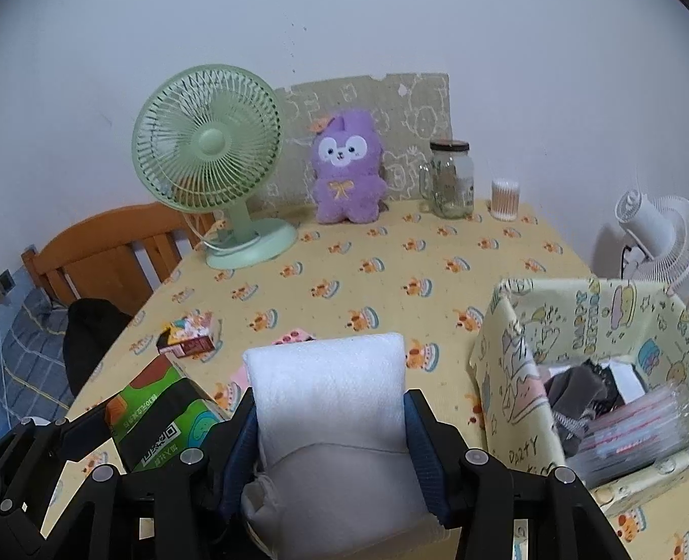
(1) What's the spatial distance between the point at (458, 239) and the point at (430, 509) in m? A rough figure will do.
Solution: In the real scene, the point at (458, 239) and the point at (430, 509) are separated by 0.46 m, point to point.
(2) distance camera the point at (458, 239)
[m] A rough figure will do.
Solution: Along the camera's viewing axis, the point at (458, 239) is 0.48 m out.
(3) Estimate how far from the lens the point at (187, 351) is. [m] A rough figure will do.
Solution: The camera depth at the point at (187, 351) is 0.32 m.
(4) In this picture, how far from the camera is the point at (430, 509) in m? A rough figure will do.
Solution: The distance between the lens and the point at (430, 509) is 0.07 m.
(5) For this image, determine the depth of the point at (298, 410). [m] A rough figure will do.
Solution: The point at (298, 410) is at a depth of 0.10 m.
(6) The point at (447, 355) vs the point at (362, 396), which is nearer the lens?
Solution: In the comparison between the point at (447, 355) and the point at (362, 396), the closer to the camera is the point at (362, 396).
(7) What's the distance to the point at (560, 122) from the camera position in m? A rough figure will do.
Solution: The camera is separated from the point at (560, 122) by 0.52 m.
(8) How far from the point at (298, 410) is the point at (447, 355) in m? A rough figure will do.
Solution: Going straight from the point at (447, 355) to the point at (298, 410) covers 0.22 m.
